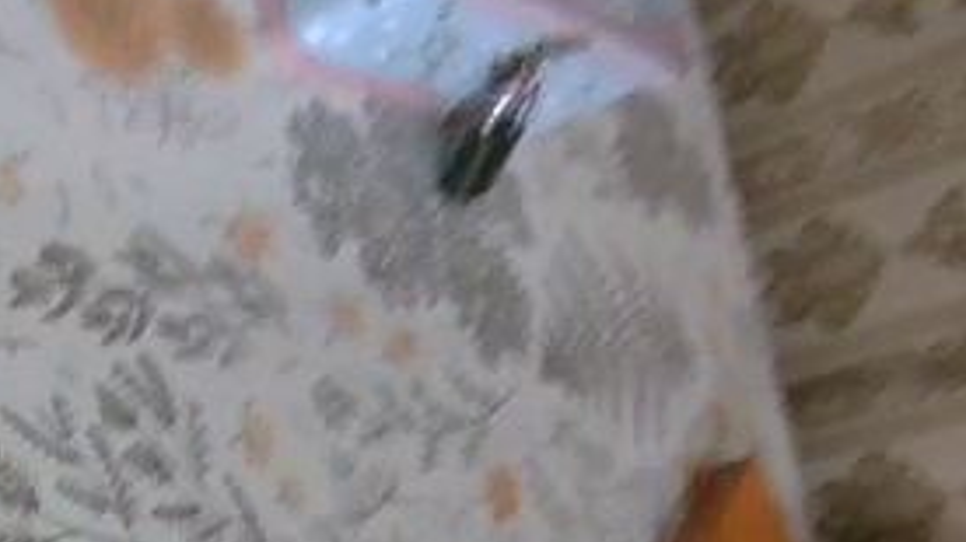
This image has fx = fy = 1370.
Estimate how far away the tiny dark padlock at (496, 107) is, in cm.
48.2
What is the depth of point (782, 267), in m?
0.800
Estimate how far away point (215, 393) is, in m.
0.377
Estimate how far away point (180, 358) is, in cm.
37.0
